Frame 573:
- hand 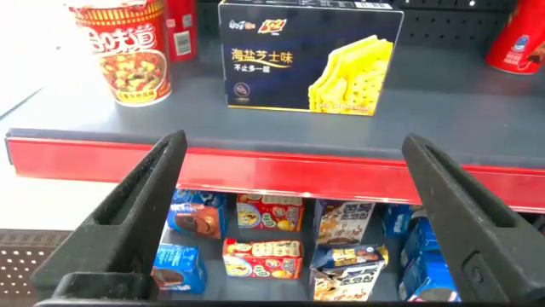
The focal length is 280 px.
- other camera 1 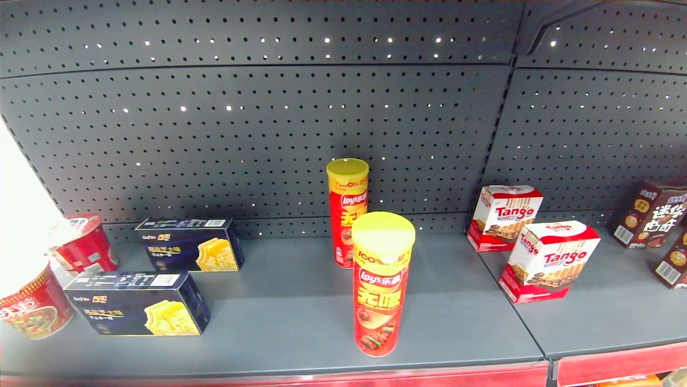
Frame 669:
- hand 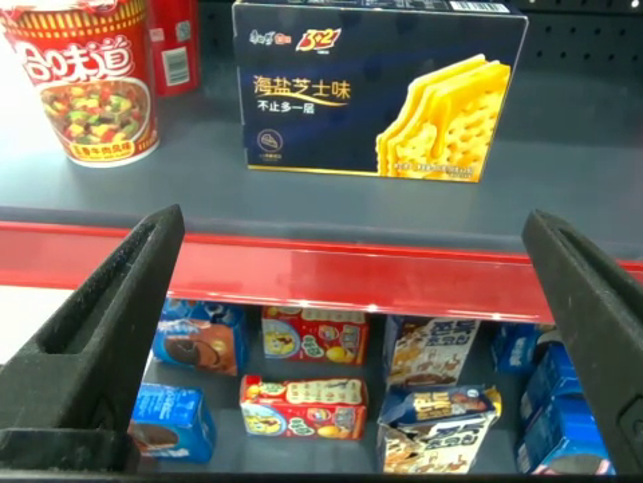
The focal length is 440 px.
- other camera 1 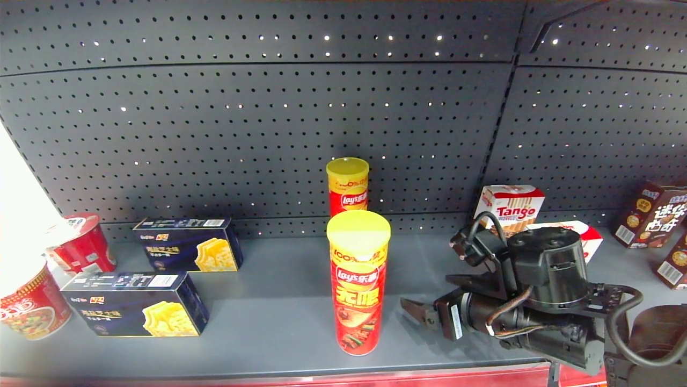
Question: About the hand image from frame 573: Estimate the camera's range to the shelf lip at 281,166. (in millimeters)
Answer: 240

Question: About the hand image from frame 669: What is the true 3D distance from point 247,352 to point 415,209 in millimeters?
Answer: 422

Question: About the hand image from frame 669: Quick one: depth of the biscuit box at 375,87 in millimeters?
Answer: 248

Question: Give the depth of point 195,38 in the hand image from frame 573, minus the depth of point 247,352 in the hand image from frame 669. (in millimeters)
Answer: -229

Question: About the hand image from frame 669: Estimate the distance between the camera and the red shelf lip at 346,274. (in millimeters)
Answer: 240

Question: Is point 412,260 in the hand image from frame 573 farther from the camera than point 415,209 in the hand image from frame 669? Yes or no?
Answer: yes

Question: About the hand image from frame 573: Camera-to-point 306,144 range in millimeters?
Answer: 242

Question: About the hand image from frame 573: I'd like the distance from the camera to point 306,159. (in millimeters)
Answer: 235

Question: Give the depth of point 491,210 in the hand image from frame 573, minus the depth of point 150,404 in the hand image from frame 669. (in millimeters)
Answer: -396

